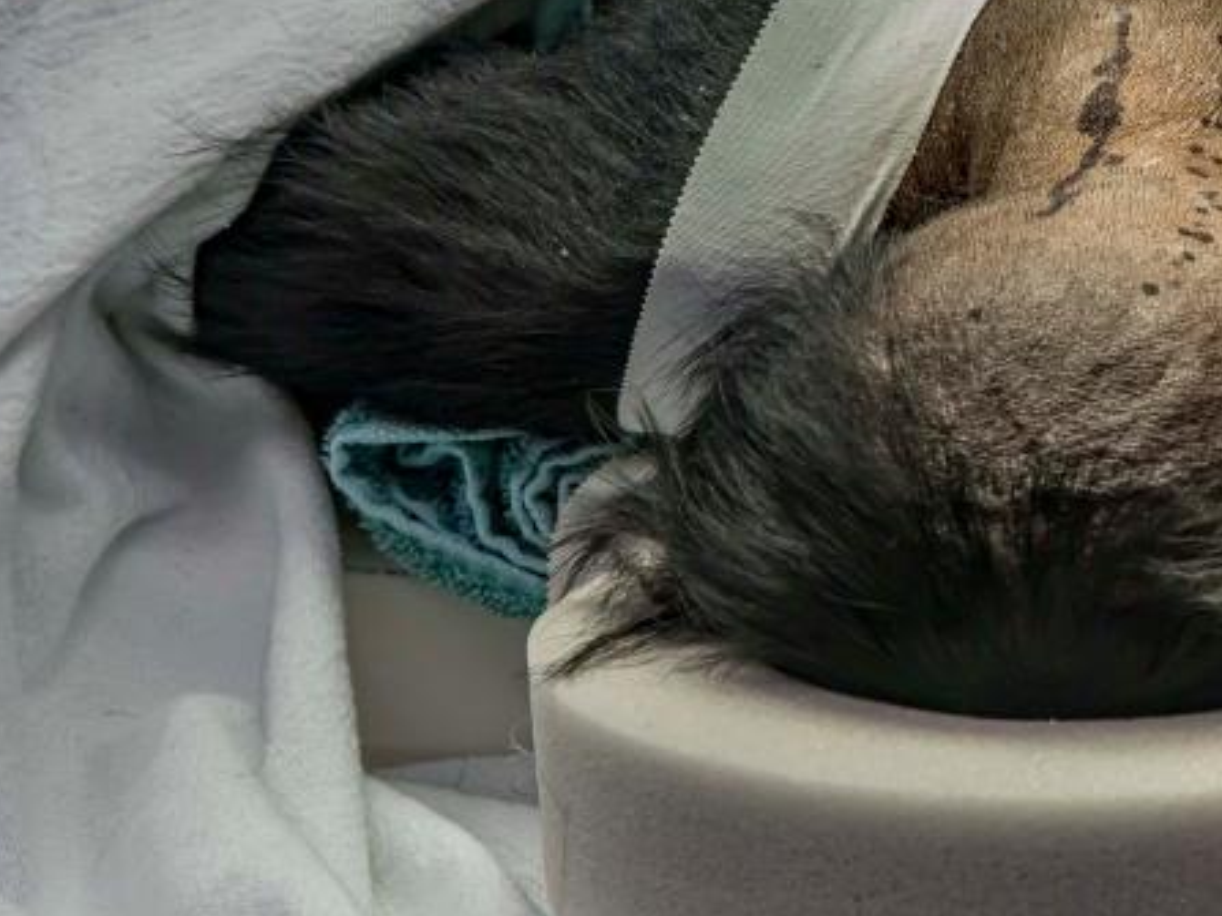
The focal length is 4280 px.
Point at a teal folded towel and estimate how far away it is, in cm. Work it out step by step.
Pixel: (460, 501)
Opposite edges: (326, 455), (553, 534)
Apparent size = √((553 − 326)² + (534 − 455)²) = 240 px
True size ≈ 6.6 cm
Depth = focal length × true size / apparent size = 4280 × 6.6 / 240 = 117.7 cm
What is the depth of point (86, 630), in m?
1.17
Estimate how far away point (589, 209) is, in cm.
114.2
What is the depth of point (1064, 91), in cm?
109.1
